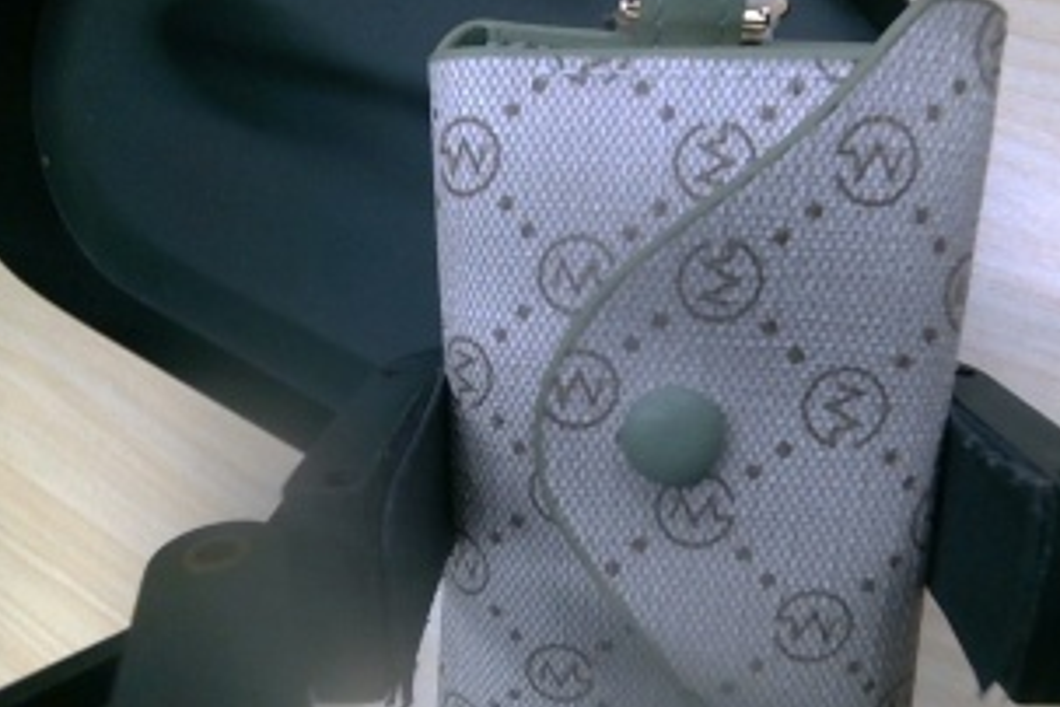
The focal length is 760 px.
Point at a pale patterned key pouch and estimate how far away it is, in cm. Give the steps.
Position in the image: (711, 190)
Edges: (449, 369), (953, 369)
Apparent size = 953 - 449 = 504 px
Physical size ≈ 5.0 cm
Distance from the camera = focal length × physical size / apparent size = 760 × 5.0 / 504 = 7.5 cm
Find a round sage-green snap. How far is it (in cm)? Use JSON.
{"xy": [669, 435], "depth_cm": 7.3}
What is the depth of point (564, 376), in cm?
7.5
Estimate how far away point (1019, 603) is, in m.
0.069
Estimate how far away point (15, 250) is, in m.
0.227
